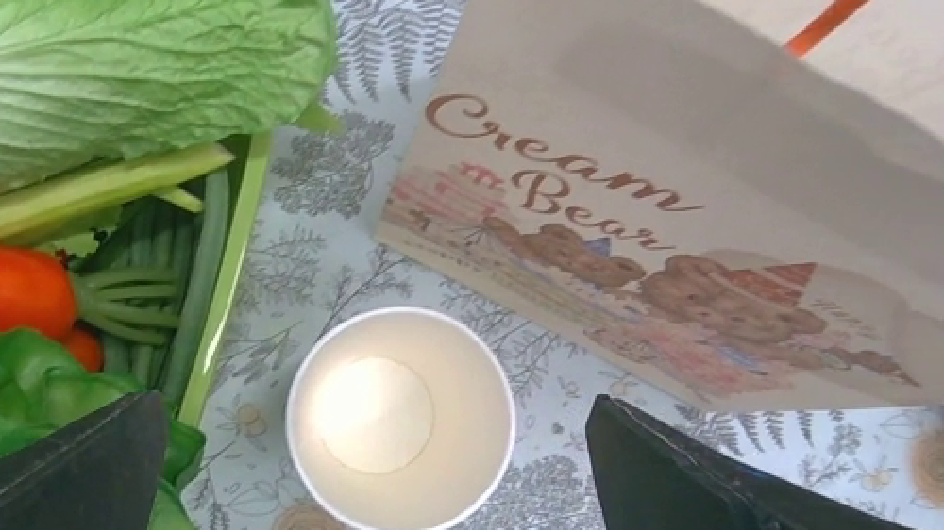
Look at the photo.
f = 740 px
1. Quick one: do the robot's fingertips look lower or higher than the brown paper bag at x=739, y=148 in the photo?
lower
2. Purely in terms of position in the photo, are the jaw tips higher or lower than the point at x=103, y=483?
higher
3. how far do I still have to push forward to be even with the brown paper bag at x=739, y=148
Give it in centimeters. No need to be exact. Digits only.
6
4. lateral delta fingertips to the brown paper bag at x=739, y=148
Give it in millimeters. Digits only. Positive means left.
-85
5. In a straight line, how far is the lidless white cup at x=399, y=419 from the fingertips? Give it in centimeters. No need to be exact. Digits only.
24
